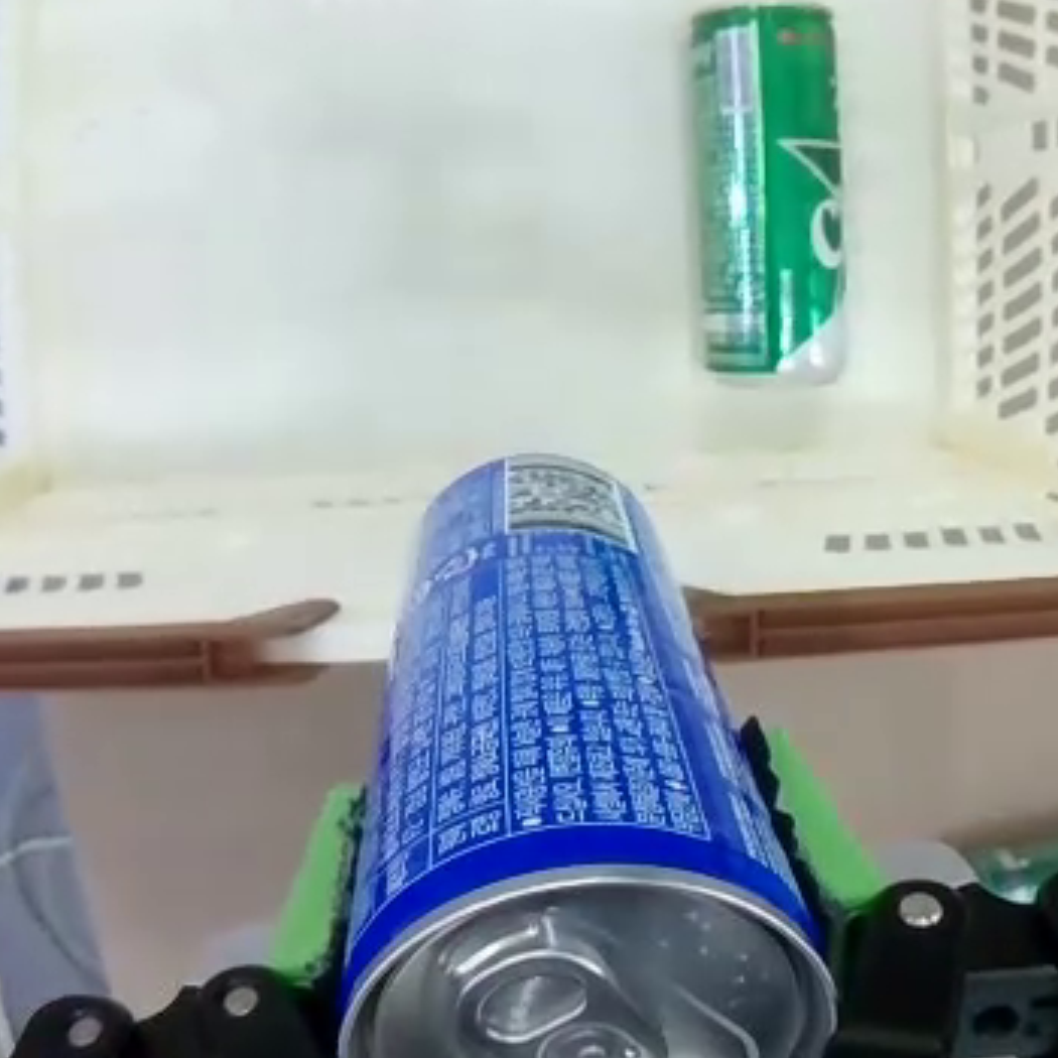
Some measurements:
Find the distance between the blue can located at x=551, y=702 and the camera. 124 mm
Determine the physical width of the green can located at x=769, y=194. 50 mm
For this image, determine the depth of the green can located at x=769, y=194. 348 mm
